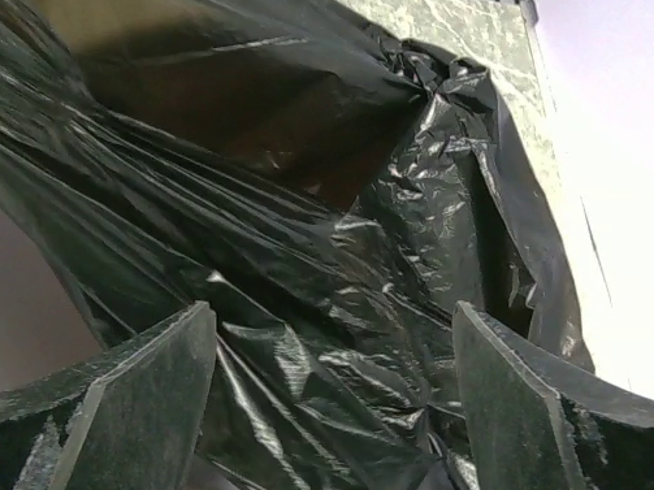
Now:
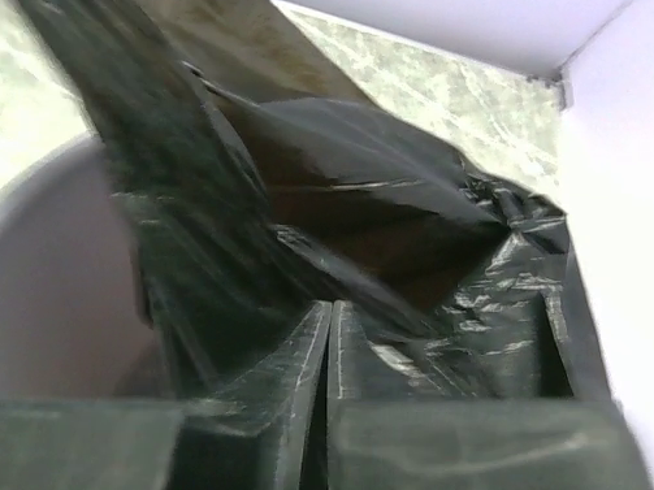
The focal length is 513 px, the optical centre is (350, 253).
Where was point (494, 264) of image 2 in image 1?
[422, 130]
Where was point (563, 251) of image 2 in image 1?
[491, 109]
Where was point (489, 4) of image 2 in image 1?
out of view
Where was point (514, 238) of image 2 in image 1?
[437, 101]
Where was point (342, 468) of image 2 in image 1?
on the gripper
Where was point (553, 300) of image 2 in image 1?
[484, 157]
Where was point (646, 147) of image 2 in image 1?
[619, 42]
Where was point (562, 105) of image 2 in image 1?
[534, 19]
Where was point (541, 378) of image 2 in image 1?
[483, 226]
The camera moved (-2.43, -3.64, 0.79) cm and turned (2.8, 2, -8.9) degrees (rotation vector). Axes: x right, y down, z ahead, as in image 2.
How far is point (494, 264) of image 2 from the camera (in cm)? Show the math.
Same point in image 1: (422, 130)
Lens distortion: small
Corrected for the turn = (422, 130) rotated by (-2.8, -2, 8.9) degrees = (419, 168)
Disparity in y = 168 - 264 = -96 px
Pixels from centre = 168 - 253 = -85 px
Depth = (focal length * move down - pixels from centre * move ahead) / disparity = (513 * (-3.64) - (-85) * 0.79) / (-96) = (-1867.32 - (-67.15)) / (-96) = -1800.17 / (-96) = 18.8 cm
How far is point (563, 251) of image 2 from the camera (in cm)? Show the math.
Same point in image 1: (491, 109)
Lens distortion: small
Corrected for the turn = (491, 109) rotated by (-2.8, -2, 8.9) degrees = (489, 158)
Disparity in y = 158 - 251 = -93 px
Pixels from centre = 158 - 253 = -95 px
Depth = (focal length * move down - pixels from centre * move ahead) / disparity = (513 * (-3.64) - (-95) * 0.79) / (-93) = (-1867.32 - (-75.05)) / (-93) = -1792.27 / (-93) = 19.3 cm
